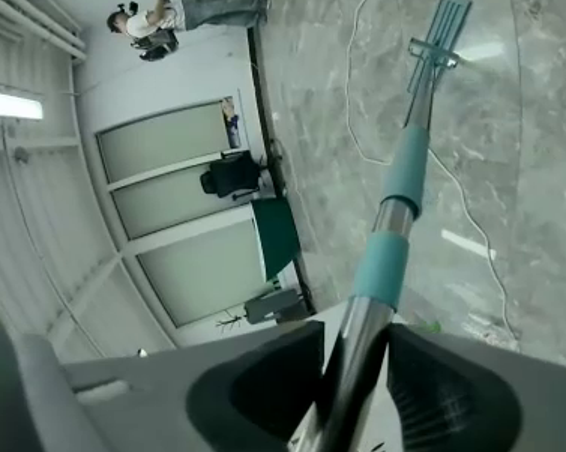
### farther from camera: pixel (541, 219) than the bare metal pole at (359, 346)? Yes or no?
yes

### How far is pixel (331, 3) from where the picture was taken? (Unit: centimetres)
88.2 cm

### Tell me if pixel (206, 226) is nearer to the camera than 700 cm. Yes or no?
yes

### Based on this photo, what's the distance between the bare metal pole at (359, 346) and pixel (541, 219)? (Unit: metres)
0.611 m

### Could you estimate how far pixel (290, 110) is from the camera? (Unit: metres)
2.028 m

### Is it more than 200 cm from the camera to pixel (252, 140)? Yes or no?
yes

